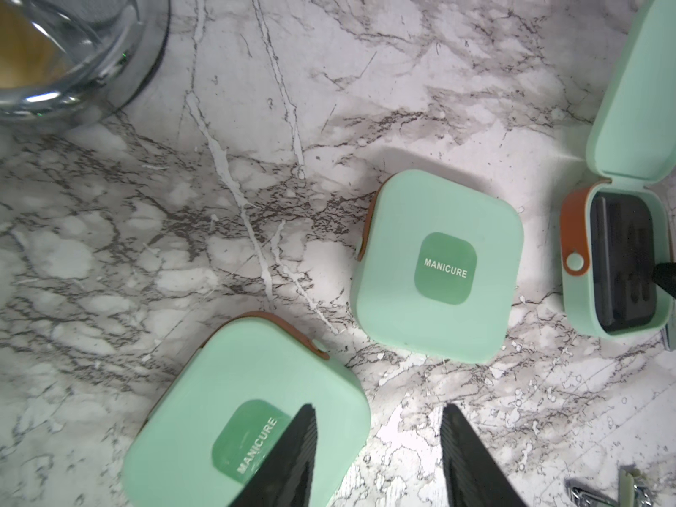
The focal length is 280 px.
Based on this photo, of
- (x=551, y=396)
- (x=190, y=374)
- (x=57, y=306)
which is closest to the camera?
(x=190, y=374)

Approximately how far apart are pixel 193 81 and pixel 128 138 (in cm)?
5.0

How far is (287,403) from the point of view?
15.9 centimetres

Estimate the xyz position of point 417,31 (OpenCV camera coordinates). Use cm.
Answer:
(5.8, -15.1, 20.2)

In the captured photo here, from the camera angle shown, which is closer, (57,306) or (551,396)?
(57,306)

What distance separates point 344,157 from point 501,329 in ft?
0.49

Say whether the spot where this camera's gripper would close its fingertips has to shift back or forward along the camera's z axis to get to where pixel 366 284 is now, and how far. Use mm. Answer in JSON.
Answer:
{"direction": "forward", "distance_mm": 73}

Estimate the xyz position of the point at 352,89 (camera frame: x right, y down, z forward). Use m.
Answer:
(0.011, -0.105, 0.196)

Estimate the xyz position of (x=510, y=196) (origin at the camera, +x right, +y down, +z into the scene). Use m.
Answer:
(0.135, -0.041, 0.206)

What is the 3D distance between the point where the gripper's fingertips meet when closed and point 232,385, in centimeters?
9.4

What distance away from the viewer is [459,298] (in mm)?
172

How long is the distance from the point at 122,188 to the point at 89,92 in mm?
47

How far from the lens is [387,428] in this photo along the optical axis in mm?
192

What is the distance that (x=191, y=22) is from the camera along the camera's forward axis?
0.19 meters

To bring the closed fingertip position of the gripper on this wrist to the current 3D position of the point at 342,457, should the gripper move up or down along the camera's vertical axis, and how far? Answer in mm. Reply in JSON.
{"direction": "down", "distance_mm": 56}

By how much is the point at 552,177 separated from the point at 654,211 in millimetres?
80

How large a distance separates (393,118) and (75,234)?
0.20 m

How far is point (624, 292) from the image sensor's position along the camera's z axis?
7.29 inches

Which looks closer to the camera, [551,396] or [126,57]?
[126,57]

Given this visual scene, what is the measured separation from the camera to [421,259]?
0.17 m

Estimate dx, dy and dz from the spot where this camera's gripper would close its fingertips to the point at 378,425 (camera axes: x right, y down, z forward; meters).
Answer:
(0.017, 0.059, 0.098)

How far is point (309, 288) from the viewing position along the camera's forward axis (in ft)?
0.62

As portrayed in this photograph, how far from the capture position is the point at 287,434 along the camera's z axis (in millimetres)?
80

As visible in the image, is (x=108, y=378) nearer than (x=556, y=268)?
Yes

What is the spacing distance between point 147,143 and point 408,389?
0.22 m

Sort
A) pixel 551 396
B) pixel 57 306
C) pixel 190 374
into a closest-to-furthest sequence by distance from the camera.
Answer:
pixel 190 374
pixel 57 306
pixel 551 396

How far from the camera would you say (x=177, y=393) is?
0.15 meters
